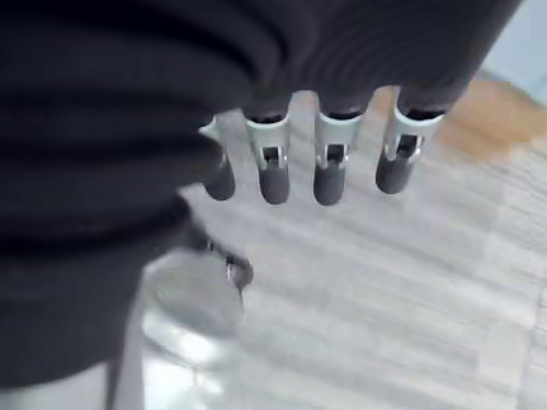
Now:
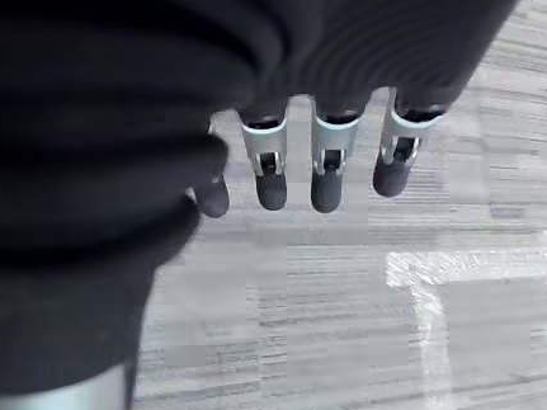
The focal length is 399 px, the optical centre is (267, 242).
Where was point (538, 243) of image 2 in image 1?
out of view
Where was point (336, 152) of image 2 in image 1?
on the gripper
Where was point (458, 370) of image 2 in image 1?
out of view
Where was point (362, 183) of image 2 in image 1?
[396, 340]
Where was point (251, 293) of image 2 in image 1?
out of view
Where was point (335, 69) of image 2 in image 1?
on the gripper
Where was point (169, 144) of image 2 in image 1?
on the gripper
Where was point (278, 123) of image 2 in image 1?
on the gripper
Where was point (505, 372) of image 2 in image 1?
out of view
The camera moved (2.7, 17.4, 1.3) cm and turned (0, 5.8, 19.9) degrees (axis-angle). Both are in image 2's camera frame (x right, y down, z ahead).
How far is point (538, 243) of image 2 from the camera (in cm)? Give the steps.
Match in image 1: out of view, so can't triangulate
Depth ≈ 68.2 cm
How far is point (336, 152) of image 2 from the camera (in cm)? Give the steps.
Match in image 1: it moves with the camera, so can't triangulate
Depth ≈ 17.0 cm
